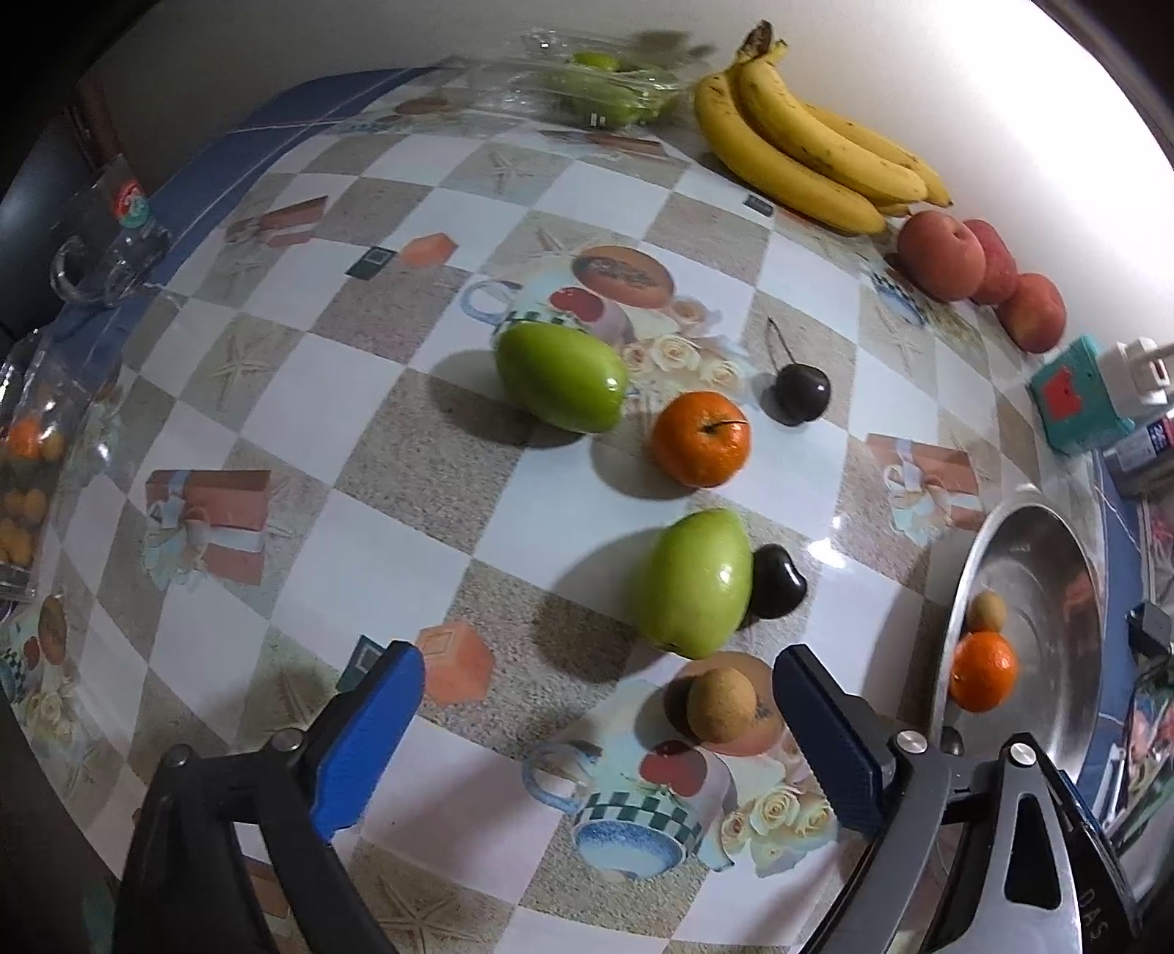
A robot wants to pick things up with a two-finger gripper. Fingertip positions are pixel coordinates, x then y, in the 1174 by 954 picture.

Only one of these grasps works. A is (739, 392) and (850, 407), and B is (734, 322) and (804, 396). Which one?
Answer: A

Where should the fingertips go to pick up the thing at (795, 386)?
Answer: [[759, 360], [832, 436]]

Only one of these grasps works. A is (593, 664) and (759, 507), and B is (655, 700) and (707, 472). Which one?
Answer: A

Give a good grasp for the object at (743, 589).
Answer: [[600, 569], [754, 597]]

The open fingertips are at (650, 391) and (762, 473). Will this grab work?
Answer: Yes

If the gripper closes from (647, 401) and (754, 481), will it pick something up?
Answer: Yes

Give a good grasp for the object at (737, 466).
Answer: [[619, 464], [764, 446]]

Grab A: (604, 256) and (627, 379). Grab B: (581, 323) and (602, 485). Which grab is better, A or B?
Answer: B

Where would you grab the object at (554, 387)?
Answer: [[478, 368], [635, 423]]

